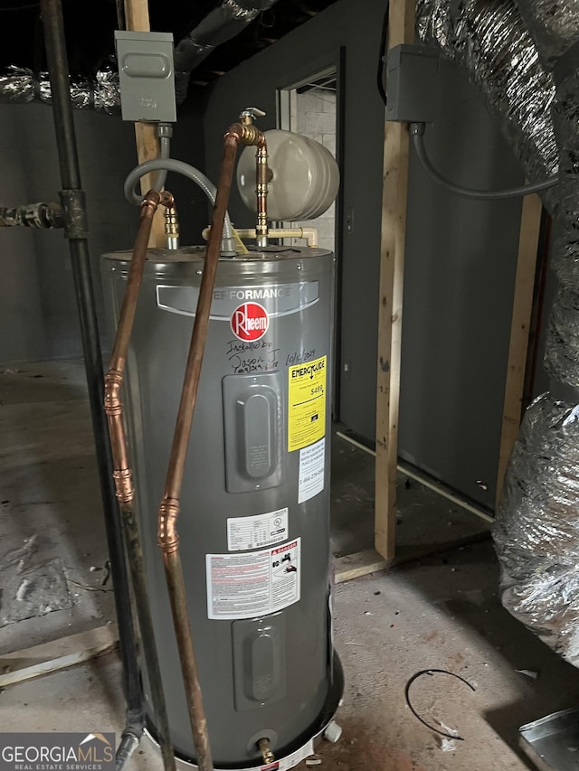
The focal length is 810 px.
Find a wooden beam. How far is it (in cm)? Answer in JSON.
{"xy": [520, 331], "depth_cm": 276.2}
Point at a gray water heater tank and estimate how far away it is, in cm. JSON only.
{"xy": [239, 493], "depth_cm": 185.3}
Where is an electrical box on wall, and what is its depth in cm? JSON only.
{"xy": [146, 76], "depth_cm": 198.9}
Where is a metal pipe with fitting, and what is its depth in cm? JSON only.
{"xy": [260, 175], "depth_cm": 191.6}
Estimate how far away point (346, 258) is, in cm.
407.6
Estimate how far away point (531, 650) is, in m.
2.49
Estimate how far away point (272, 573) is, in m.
1.94
